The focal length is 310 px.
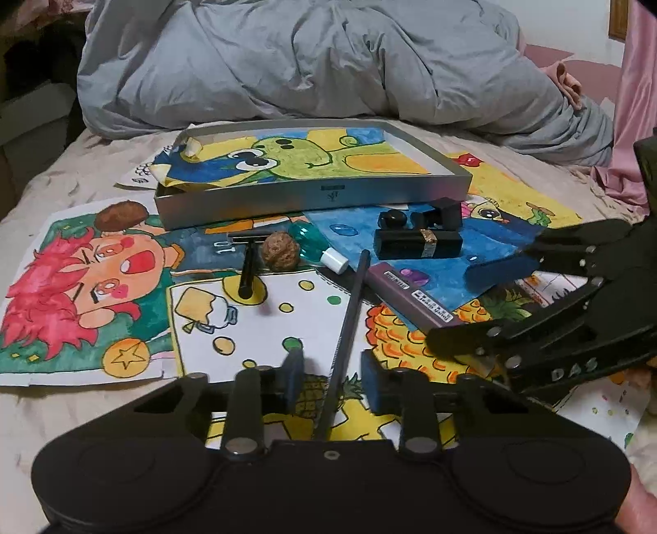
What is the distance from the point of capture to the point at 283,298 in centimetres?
20.3

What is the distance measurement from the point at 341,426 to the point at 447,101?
654mm

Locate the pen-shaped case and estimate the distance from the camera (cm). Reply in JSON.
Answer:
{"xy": [411, 294], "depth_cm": 20.1}

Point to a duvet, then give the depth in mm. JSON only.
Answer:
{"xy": [329, 62], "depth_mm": 508}

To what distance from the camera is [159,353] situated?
16.0 cm

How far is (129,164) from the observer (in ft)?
1.244

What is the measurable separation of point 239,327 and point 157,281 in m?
0.090

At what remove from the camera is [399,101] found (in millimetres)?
599

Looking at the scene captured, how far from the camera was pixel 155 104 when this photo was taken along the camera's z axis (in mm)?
477

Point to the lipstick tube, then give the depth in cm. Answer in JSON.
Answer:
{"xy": [419, 243], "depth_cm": 24.9}

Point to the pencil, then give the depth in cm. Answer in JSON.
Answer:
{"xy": [345, 325], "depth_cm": 19.2}

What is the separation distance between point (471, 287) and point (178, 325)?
0.213 meters

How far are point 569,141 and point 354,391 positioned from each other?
0.827 meters

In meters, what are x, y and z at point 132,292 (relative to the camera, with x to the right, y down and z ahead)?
(-0.151, 0.007, 0.196)

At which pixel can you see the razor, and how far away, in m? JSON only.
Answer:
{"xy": [247, 263], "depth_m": 0.208}

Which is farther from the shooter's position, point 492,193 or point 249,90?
point 249,90

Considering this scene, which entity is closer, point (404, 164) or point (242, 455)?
point (242, 455)

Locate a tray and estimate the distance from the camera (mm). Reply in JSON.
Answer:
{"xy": [312, 195], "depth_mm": 286}

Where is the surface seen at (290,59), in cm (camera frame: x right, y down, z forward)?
(-8.6, -46.8, 51.5)

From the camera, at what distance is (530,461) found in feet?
0.151

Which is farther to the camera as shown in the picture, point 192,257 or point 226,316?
point 192,257

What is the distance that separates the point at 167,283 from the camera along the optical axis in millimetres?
210

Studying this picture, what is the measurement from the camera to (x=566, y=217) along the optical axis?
343mm
